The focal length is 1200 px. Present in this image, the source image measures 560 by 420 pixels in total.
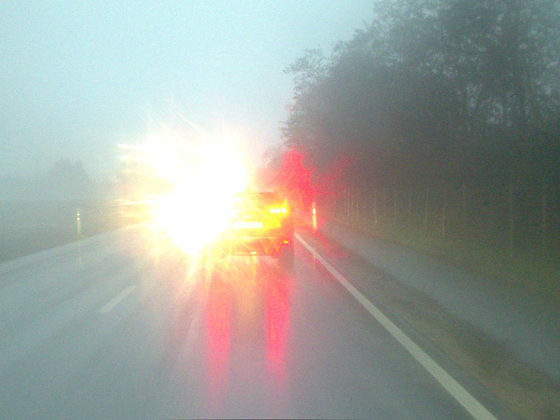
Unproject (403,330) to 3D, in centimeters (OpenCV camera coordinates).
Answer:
(133, 129, 1296)

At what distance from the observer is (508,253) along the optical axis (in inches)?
1093

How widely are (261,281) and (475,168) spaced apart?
73.8ft

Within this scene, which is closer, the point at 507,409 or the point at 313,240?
the point at 507,409

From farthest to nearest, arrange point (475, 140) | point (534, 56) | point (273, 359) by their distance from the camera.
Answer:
point (475, 140) > point (534, 56) > point (273, 359)

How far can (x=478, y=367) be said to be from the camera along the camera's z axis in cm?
1119

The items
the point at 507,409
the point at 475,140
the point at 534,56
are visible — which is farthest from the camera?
the point at 475,140

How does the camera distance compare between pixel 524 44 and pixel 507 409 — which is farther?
pixel 524 44

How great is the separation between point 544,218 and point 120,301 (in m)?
20.0

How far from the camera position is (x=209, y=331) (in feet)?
71.0

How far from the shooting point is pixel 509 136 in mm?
38796

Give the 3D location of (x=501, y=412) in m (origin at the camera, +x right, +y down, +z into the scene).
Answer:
(1.55, 1.42, 8.48)

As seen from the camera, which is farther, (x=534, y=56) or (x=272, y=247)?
(x=534, y=56)

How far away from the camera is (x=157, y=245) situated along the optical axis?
854 inches

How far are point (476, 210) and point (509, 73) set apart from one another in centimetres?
471

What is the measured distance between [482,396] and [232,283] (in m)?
13.2

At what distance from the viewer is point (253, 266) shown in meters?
21.7

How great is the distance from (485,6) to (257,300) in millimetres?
19796

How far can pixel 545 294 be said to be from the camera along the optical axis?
20.2m

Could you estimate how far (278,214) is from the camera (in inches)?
857

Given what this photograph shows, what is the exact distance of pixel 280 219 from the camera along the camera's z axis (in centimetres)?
2174

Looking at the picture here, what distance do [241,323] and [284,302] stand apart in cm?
87

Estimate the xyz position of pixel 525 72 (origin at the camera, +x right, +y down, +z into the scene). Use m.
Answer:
(7.85, -4.34, 38.42)
